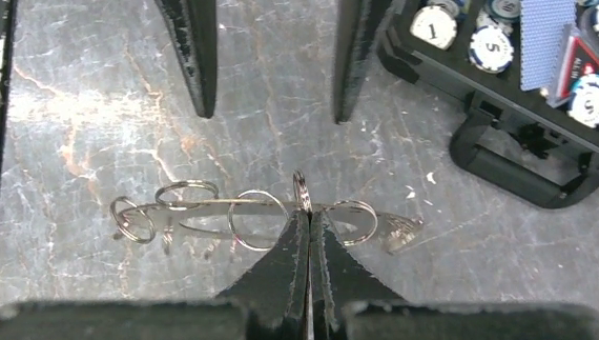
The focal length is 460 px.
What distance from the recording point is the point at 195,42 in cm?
12.1

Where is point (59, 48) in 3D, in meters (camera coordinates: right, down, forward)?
(-0.190, -0.096, 0.365)

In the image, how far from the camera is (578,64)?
0.381m

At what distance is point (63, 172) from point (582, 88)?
0.432m

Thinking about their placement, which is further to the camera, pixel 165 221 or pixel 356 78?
pixel 165 221

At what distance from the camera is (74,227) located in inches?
13.78

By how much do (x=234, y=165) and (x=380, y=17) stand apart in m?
0.276

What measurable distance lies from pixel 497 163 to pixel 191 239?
0.269 meters

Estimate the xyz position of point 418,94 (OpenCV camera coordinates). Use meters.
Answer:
(0.111, -0.070, 0.416)

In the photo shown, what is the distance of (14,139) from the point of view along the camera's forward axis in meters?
0.350

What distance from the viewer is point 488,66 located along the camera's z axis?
371 mm

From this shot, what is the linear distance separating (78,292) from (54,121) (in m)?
0.132

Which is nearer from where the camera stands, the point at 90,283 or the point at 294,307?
the point at 294,307

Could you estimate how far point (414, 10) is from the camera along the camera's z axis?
1.202ft

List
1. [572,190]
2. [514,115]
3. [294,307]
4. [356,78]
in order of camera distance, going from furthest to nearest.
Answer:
[572,190] > [514,115] > [356,78] > [294,307]

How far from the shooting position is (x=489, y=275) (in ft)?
1.333

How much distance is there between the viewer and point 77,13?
371 millimetres
